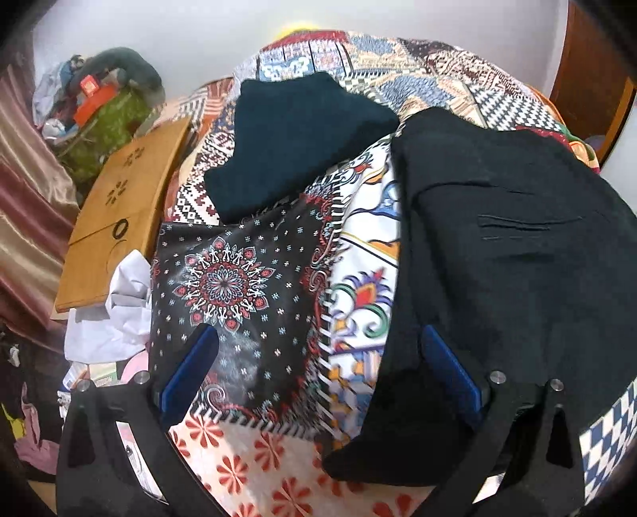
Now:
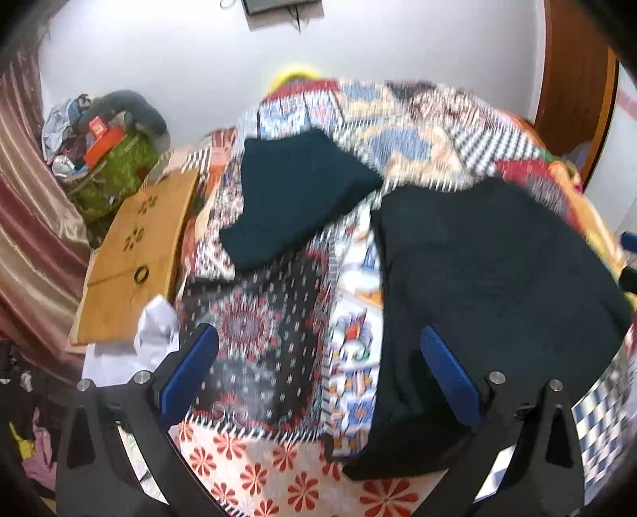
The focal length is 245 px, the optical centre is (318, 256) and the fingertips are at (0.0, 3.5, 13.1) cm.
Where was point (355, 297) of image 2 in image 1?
[366, 251]
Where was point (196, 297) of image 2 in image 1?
[171, 249]
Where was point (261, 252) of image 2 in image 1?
[250, 197]
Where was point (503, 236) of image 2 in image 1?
[545, 191]
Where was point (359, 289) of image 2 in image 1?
[371, 241]
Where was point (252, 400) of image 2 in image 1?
[230, 377]
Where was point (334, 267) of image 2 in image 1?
[339, 209]
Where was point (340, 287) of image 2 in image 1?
[346, 238]
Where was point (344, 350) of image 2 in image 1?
[353, 321]
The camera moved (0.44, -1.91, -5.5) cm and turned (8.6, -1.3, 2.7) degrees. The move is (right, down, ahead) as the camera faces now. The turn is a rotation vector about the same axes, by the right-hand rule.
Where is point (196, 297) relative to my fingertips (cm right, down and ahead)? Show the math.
In image 1: (171, 249)
Lens distortion: too large to triangulate
Depth by eye ~ 31.7 cm
Right of the camera ~ -17.6 cm
Down from the camera ~ 5.8 cm
From the fingertips = (right, down, depth) - fingertips = (-17.6, 5.8, 31.7) - (0.0, 3.5, 13.1) = (-17.6, 2.3, 18.6) cm
Between the fingers? no
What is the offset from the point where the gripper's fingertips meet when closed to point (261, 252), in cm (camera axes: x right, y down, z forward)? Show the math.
In image 1: (250, 197)
Lens distortion: too large to triangulate
Depth by eye ~ 34.5 cm
Right of the camera ~ -8.3 cm
Down from the camera ~ -0.6 cm
From the fingertips = (right, down, depth) - fingertips = (-8.3, -0.6, 34.5) - (0.0, 3.5, 13.1) = (-8.3, -4.1, 21.4) cm
Between the fingers? no
